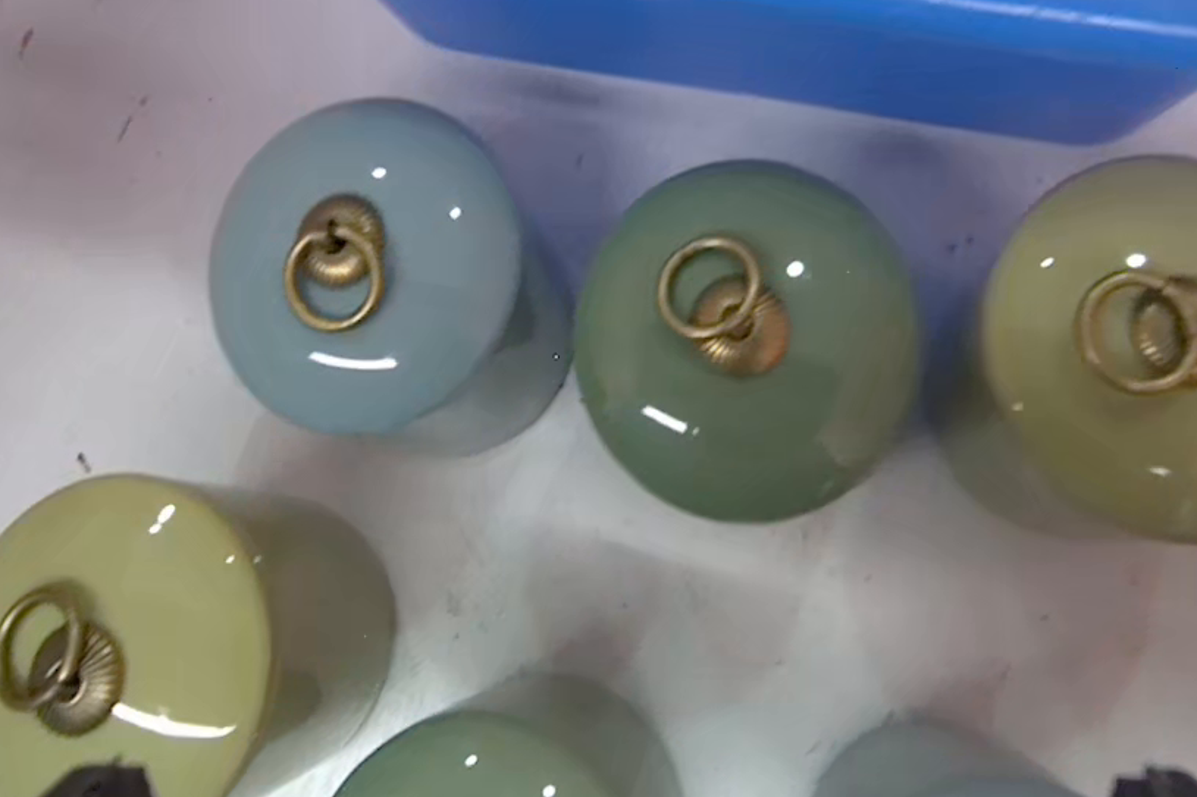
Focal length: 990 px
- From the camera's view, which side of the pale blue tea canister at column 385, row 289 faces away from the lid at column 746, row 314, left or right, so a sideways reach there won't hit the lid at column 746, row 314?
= left
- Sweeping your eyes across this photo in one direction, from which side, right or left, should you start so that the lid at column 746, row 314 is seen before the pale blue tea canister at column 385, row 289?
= right
